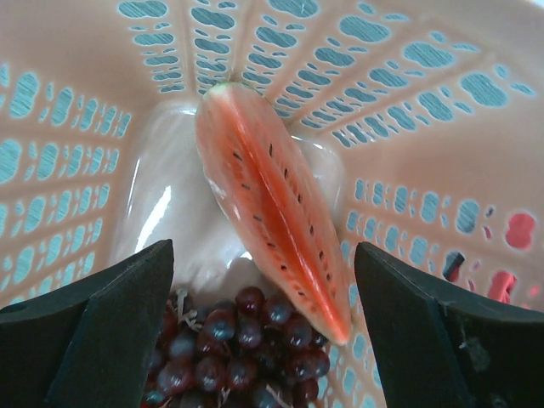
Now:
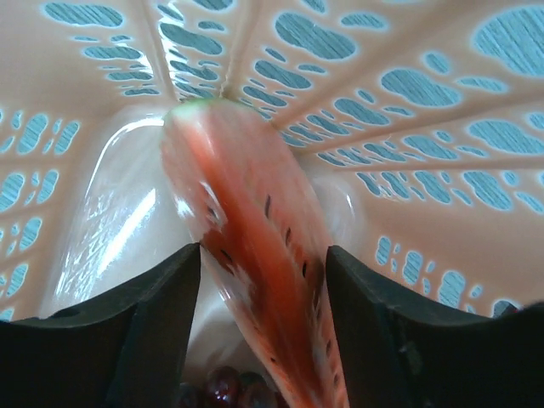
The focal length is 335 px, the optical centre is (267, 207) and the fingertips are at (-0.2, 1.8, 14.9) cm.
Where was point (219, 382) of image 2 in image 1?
[247, 294]
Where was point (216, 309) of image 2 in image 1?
[240, 251]
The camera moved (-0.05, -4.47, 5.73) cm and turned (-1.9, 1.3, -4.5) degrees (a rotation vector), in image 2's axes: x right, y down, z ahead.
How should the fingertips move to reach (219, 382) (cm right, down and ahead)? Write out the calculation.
In image 1: (247, 294)
Lens distortion: small
With the camera's turn undone = (247, 294) rotated by (1.9, -1.3, 4.5) degrees = (233, 280)
Parallax in y = 280 - 382 = -102 px
Pixels from centre = 280 - 207 = 73 px
Depth = (focal length * move down - pixels from centre * move ahead) / parallax = (335 * (-4.47) - 73 * 5.73) / (-102) = (-1497.45 - 418.29) / (-102) = -1915.74 / (-102) = 18.8 cm
Right of the camera = (x - centre x) * depth / focal length = (219 - 267) * 18.8 / 335 = -2.7 cm
Down from the camera = (y - centre y) * depth / focal length = (382 - 207) * 18.8 / 335 = 9.8 cm
Offset = (right, down, depth) - fingertips = (-2.7, 9.8, 18.8) - (-0.2, 1.8, 14.9) = (-2.5, 8.0, 3.9) cm
If I closed now, would that point be between the fingertips? no
